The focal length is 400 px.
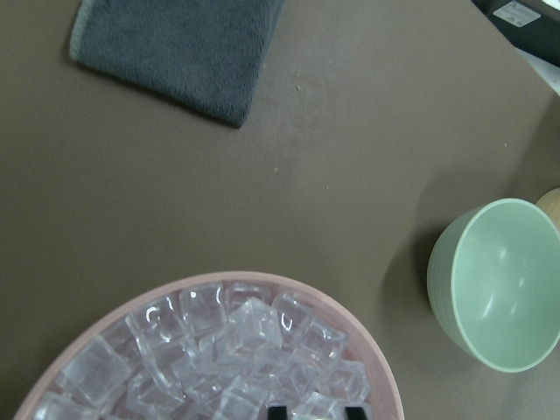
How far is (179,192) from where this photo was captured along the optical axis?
0.284 m

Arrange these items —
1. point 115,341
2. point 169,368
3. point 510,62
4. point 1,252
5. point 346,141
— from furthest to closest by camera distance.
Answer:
point 510,62
point 346,141
point 1,252
point 169,368
point 115,341

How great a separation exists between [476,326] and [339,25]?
0.937 ft

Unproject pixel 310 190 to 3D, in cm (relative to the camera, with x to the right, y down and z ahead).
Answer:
(2.3, -1.5, 32.1)

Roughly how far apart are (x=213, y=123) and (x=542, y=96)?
1.167 feet

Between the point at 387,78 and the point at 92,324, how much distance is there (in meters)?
0.300

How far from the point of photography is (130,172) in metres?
0.273

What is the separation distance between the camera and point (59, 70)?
0.853 feet

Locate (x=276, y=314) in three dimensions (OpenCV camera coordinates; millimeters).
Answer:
(-2, 57, 218)

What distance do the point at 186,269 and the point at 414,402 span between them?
22.8 cm

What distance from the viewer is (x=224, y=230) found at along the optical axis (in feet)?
0.967

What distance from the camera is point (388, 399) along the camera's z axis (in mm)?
227

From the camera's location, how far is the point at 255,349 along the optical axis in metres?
0.223

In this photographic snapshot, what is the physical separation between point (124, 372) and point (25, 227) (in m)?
0.121

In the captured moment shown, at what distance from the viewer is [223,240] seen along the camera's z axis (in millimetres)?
294

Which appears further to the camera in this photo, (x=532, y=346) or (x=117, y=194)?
(x=532, y=346)

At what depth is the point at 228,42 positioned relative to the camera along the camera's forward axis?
0.957ft

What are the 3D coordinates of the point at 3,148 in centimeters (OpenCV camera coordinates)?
(-17.0, -3.7, 24.7)

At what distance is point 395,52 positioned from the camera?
0.359 metres

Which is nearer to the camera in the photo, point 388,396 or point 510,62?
point 388,396

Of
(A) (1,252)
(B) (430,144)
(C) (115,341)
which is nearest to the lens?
(C) (115,341)

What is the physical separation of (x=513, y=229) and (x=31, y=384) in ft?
1.244
